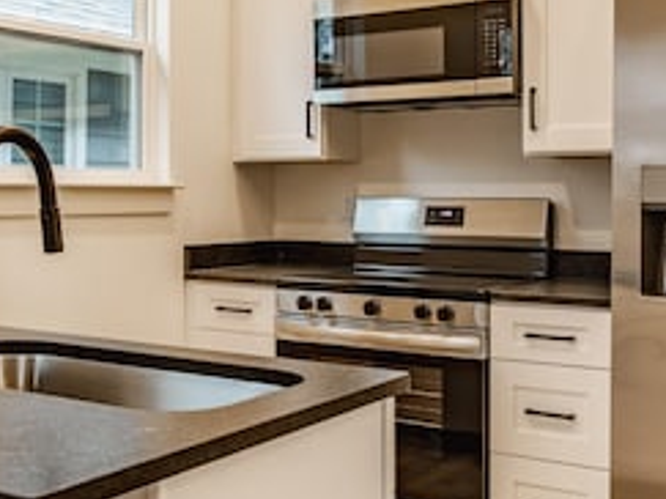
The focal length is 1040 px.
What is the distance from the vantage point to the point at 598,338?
9.91 ft

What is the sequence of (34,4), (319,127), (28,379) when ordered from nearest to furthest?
(28,379)
(34,4)
(319,127)

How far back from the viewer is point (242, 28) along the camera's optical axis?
12.6ft

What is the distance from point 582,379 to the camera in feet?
10.0

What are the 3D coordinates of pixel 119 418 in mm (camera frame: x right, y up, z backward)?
(-285, -223, -1377)

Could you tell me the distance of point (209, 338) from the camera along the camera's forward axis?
12.0 ft

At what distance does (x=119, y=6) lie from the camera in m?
3.51

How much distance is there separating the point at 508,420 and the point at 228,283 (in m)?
1.05

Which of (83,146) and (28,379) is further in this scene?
(83,146)

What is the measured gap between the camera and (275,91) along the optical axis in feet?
12.5

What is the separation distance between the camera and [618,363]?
2.85 meters

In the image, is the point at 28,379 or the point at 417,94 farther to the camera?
the point at 417,94

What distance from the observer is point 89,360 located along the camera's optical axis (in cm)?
201

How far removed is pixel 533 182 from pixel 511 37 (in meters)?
0.57

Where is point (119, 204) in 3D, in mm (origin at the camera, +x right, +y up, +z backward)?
(-706, 149, -3379)

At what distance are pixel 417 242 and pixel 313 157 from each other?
0.48 meters

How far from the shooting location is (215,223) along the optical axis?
12.7 feet

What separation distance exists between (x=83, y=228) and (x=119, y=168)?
0.34 meters

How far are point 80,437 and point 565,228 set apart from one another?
2.60 m

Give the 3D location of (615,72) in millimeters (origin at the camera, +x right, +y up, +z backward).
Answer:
(725, 463, -2789)

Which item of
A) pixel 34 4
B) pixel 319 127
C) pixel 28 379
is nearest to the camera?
pixel 28 379

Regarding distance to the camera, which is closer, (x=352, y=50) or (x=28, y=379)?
(x=28, y=379)

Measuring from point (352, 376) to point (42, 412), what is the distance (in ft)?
1.68
